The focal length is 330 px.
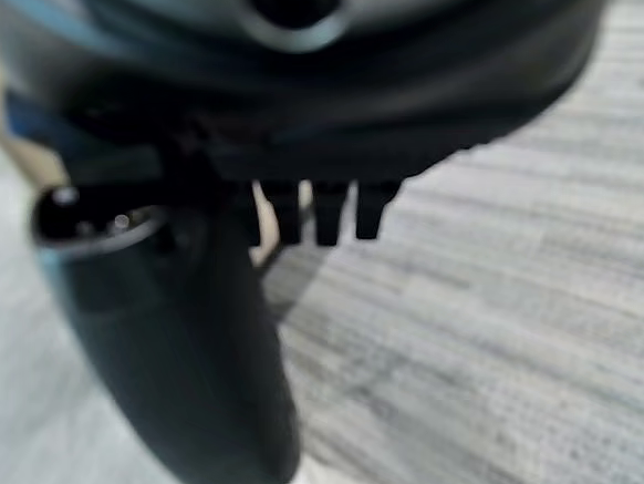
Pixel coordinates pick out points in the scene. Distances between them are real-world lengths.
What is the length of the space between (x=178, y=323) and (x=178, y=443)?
30 mm

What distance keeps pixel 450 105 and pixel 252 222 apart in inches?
2.45

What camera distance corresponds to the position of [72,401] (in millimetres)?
214

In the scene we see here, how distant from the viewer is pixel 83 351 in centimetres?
6.4

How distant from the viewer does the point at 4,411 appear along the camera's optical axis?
196 mm

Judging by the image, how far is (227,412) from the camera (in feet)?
0.233

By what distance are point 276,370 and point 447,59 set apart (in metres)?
0.071

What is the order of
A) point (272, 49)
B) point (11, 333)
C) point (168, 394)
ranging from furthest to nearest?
1. point (11, 333)
2. point (168, 394)
3. point (272, 49)

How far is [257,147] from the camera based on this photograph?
0.061 m

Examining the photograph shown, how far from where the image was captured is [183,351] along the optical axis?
6.4cm

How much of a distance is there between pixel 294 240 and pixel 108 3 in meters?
0.094

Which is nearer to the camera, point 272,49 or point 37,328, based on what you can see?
point 272,49

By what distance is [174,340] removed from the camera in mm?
63

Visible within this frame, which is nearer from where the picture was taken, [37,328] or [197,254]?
[197,254]

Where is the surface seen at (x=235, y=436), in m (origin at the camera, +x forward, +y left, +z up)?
(0.073, 0.019, -0.043)

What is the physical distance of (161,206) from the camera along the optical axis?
2.40 inches

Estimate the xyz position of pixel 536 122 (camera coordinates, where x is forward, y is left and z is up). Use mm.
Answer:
(474, -304, 169)

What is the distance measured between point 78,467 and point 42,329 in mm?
92

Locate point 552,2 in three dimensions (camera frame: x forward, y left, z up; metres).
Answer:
(0.044, -0.030, 0.031)

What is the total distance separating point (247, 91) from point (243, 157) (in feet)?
0.054

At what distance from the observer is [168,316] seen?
0.061m

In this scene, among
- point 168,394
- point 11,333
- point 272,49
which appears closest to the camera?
point 272,49
